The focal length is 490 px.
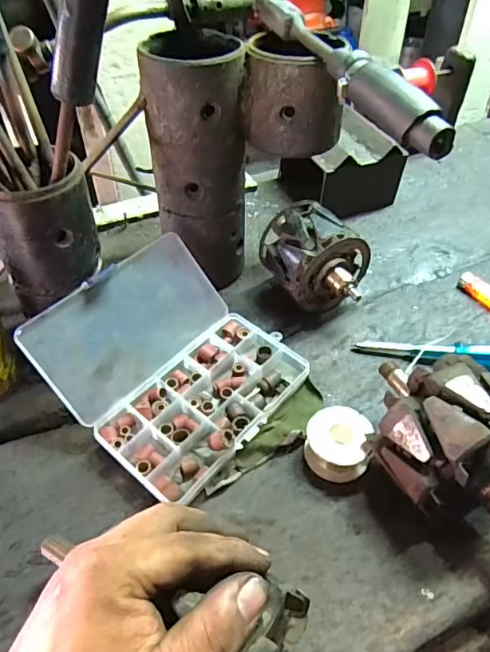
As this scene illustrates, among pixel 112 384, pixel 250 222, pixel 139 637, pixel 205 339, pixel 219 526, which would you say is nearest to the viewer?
pixel 139 637

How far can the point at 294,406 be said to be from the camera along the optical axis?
0.44 m

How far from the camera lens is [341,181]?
1.913 ft

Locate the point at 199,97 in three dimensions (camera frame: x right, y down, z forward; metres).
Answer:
(-0.036, -0.184, 0.391)

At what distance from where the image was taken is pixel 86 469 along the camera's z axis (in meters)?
0.39

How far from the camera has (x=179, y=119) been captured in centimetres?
40.2

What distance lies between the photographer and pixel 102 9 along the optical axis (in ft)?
1.01

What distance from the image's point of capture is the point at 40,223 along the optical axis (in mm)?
363

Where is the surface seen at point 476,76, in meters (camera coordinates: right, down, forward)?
(0.444, -0.480, 0.934)

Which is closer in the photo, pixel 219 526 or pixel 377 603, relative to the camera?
pixel 219 526

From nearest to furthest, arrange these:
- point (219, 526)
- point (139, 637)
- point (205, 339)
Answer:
point (139, 637)
point (219, 526)
point (205, 339)

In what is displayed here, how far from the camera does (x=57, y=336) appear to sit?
39.8cm

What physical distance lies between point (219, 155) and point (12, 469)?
317 mm

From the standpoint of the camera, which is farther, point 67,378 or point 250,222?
point 250,222

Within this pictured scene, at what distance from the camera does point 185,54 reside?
1.397ft

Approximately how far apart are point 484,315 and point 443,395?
0.731 ft

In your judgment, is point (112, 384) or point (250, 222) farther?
point (250, 222)

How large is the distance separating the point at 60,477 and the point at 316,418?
211 millimetres

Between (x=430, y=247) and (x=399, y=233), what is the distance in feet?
0.14

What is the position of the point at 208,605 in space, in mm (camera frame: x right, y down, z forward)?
(-16, 125, 217)

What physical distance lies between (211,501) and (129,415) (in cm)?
9.8

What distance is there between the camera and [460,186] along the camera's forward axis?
0.70m

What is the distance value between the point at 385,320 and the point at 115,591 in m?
0.38
